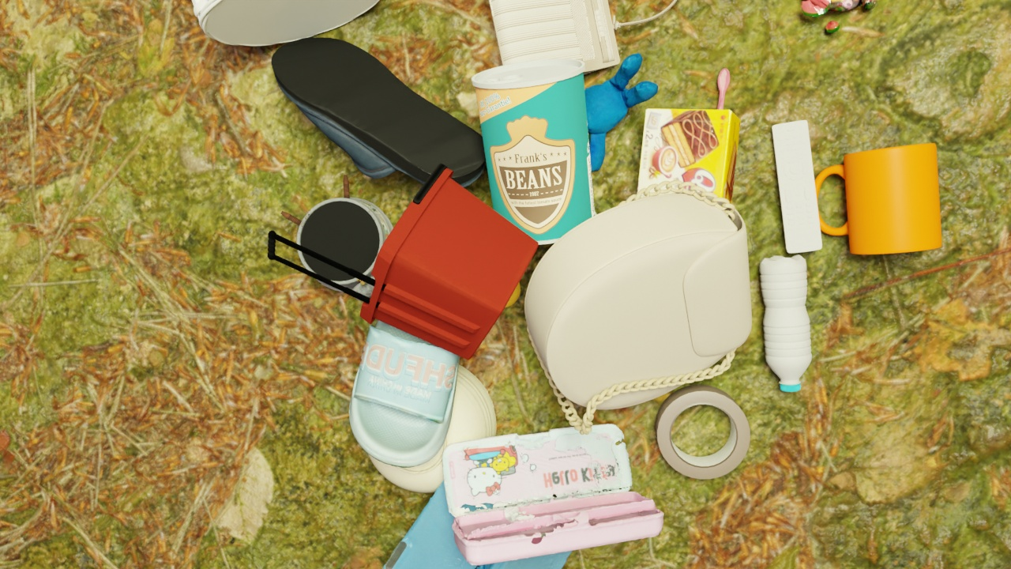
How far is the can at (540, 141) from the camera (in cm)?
66.3
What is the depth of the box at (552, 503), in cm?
71.6
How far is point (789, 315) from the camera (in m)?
0.709
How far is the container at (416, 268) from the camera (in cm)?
65.2
